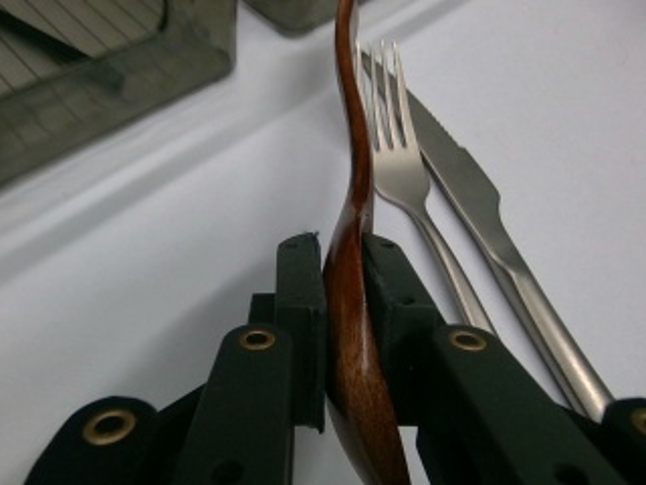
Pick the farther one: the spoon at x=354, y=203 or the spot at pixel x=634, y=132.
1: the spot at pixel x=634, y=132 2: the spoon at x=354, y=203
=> 1
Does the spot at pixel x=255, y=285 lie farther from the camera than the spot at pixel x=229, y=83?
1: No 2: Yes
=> 1
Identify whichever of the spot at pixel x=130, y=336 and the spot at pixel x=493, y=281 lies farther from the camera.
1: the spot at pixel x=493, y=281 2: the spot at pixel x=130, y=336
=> 1
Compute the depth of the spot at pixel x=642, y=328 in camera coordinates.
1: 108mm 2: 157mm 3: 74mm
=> 2
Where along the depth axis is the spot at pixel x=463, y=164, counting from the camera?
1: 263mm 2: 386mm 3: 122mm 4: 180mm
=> 4
